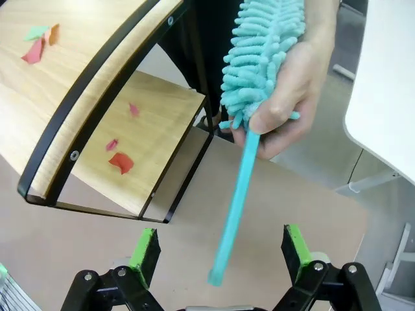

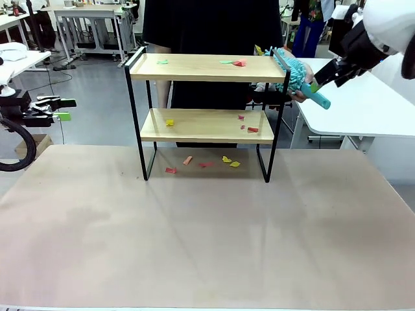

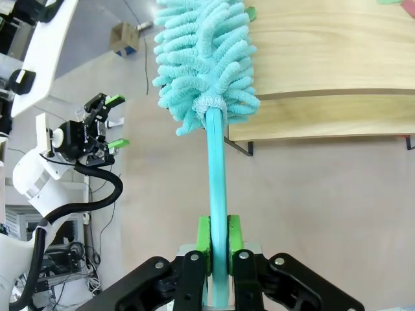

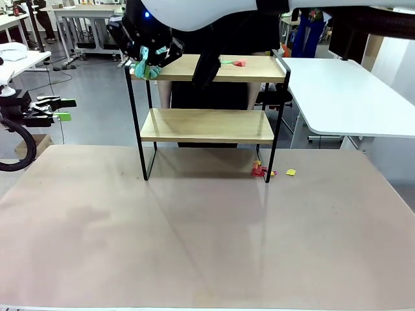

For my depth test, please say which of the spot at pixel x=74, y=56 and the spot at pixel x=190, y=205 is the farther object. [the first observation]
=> the spot at pixel x=190, y=205
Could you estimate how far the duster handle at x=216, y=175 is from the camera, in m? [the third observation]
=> about 0.139 m
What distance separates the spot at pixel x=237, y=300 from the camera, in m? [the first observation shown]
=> about 0.389 m
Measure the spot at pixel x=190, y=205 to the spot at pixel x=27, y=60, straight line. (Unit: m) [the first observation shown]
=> about 0.371 m
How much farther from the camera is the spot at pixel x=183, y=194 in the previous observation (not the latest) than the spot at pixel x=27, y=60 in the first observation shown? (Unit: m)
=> 0.433 m
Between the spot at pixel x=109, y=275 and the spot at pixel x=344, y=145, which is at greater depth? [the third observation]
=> the spot at pixel x=109, y=275
